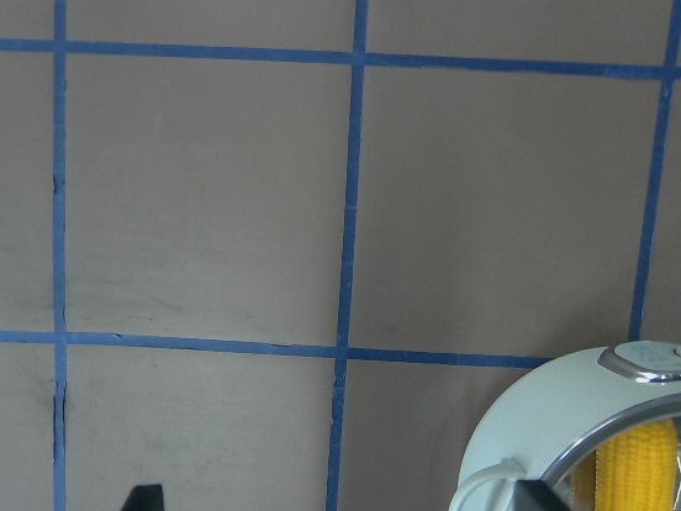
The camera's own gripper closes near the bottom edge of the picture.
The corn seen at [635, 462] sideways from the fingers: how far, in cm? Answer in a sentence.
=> The TCP must translate sideways to align with the corn seen at [635, 462], by 22.3 cm right.
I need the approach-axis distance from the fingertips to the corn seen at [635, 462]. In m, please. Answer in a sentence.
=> Ignoring sideways offset, the corn seen at [635, 462] is ahead of the fingertips along the approach axis by 0.219 m.
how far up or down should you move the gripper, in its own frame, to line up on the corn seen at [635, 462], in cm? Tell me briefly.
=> It's 8.3 cm down.
